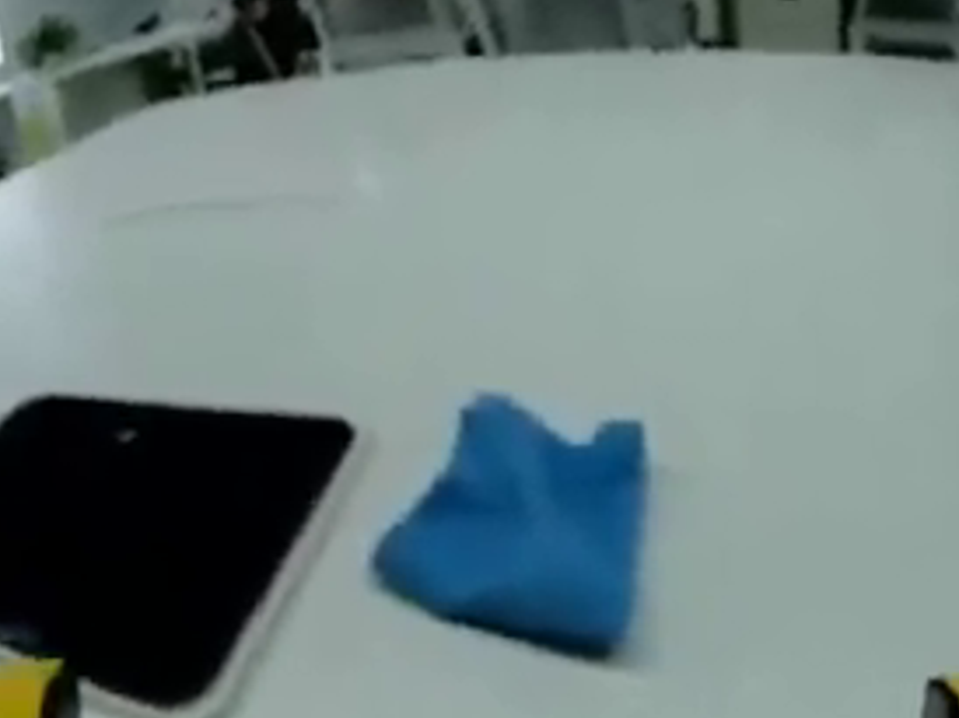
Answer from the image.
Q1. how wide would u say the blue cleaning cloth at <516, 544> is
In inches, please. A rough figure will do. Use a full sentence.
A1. Side to side, the width of the blue cleaning cloth at <516, 544> is about 3in.

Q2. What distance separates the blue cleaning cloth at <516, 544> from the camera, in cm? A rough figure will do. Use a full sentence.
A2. Seen from the camera, the blue cleaning cloth at <516, 544> lies at a depth of 24cm.

